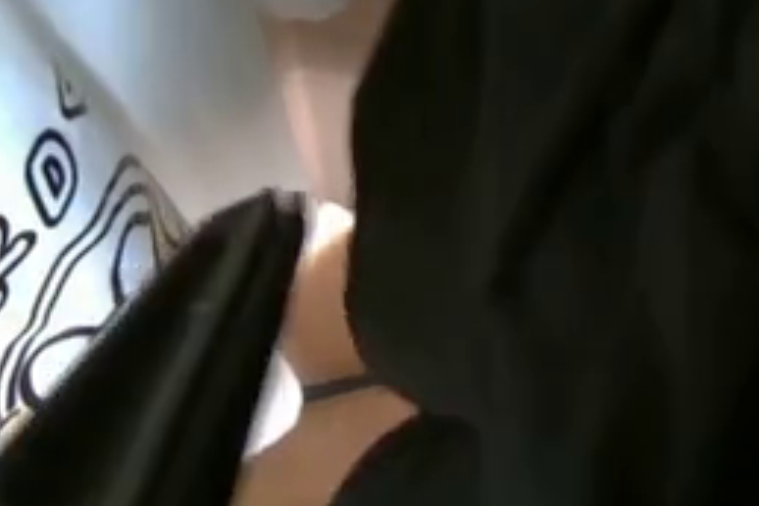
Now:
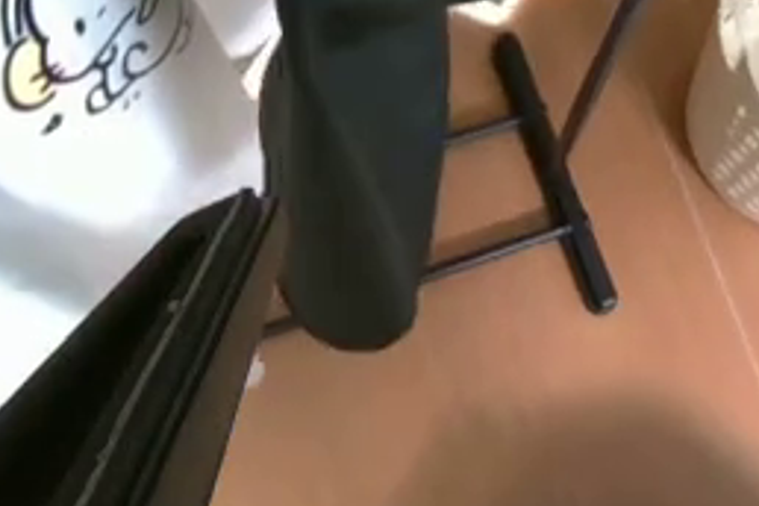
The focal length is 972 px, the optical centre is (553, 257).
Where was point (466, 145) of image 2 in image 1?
hidden
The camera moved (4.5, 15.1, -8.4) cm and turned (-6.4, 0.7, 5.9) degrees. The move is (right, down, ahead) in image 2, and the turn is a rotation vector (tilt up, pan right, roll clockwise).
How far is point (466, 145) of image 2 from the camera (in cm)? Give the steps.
In image 1: hidden, so can't triangulate
Depth by eye: about 132.6 cm
